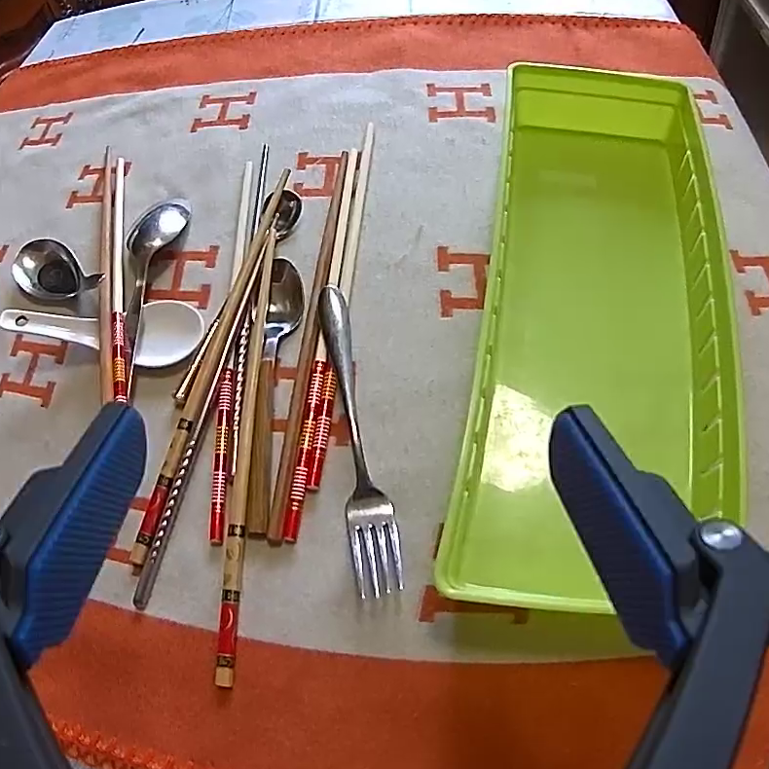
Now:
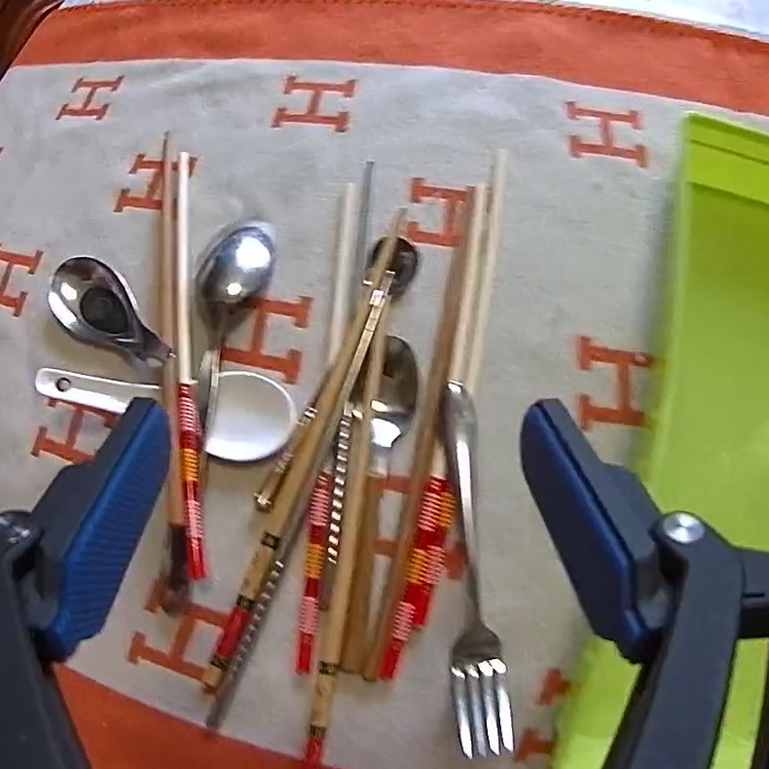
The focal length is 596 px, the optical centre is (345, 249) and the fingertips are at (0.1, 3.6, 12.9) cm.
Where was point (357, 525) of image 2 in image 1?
[255, 404]
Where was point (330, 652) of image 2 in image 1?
[237, 515]
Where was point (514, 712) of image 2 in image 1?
[410, 568]
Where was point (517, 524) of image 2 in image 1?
[395, 399]
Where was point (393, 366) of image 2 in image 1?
[279, 278]
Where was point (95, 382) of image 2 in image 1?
[47, 317]
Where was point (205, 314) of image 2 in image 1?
[135, 267]
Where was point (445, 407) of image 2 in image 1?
[324, 308]
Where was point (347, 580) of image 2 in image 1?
[249, 451]
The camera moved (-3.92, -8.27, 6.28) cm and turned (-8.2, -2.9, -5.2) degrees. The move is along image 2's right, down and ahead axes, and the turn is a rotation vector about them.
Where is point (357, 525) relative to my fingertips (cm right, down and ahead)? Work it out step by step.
In image 1: (255, 404)
Lens distortion: too large to triangulate
Depth ≈ 22.4 cm
Right of the camera ≈ 0.5 cm
Down from the camera ≈ 11.2 cm
From the fingertips = (right, down, depth) - fingertips = (0.5, 11.2, 22.4) - (0.1, 3.6, 12.9) = (0.4, 7.6, 9.5) cm
Between the fingers? no
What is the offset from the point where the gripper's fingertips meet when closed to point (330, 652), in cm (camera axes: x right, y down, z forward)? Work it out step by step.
In image 1: (237, 515)
Lens distortion: too large to triangulate
Depth ≈ 19.9 cm
Right of the camera ≈ -0.6 cm
Down from the camera ≈ 16.2 cm
From the fingertips = (right, down, depth) - fingertips = (-0.6, 16.2, 19.9) - (0.1, 3.6, 12.9) = (-0.7, 12.6, 7.0) cm
Between the fingers? no
